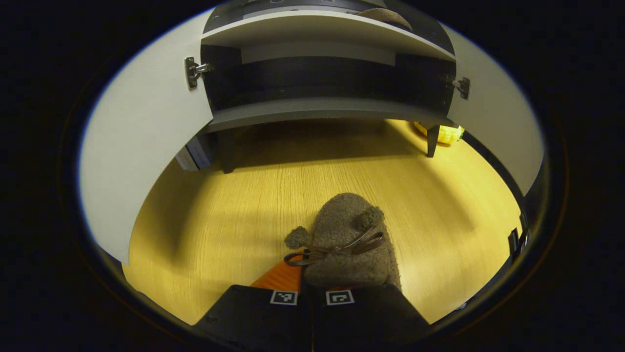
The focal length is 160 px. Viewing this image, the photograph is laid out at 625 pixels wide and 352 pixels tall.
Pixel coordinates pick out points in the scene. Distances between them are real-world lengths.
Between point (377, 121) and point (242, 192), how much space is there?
46.1cm

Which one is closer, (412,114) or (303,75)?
(412,114)

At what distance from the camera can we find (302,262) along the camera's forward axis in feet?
0.357

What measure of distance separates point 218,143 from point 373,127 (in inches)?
15.97

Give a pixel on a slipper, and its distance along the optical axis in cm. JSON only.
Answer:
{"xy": [349, 244], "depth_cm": 11.7}

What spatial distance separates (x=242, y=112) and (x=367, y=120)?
384 mm

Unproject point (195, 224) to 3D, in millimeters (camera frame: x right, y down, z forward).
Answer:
(-206, 91, 207)

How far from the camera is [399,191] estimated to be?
0.797ft

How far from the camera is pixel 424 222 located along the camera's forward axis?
0.636 feet

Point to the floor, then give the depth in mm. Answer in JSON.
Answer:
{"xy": [234, 195], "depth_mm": 256}

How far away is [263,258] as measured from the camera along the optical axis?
175 millimetres

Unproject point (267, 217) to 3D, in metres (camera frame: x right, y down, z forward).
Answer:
(-0.068, 0.066, 0.223)

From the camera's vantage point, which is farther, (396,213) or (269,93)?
(269,93)

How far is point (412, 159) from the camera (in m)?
0.307

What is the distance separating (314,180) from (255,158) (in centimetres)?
15.3

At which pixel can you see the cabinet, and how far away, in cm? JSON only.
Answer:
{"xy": [317, 110], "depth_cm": 20.1}

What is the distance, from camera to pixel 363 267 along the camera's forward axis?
9.5 cm

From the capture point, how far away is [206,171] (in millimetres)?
309

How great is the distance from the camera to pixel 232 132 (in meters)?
0.249
